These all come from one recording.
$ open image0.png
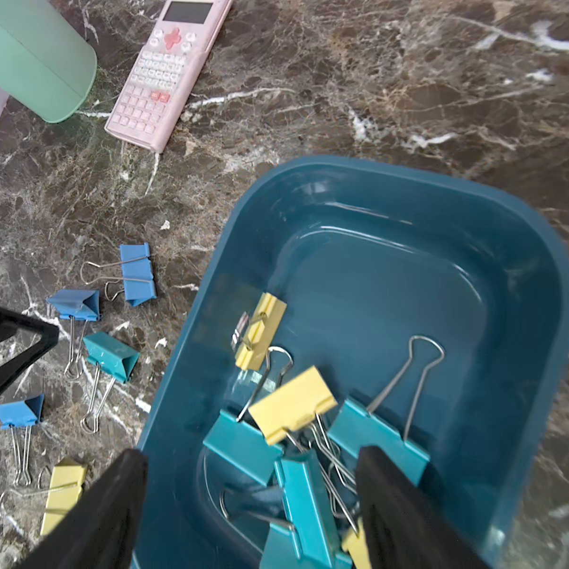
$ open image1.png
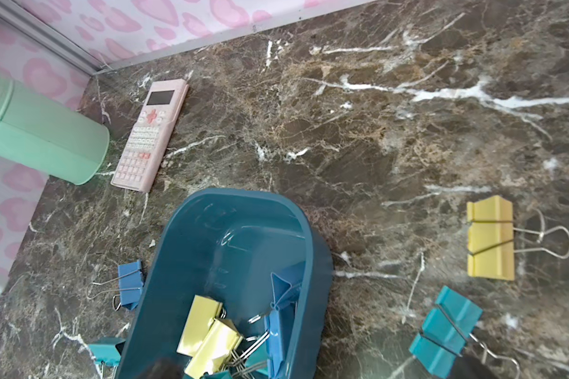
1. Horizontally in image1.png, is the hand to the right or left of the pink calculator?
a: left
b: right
b
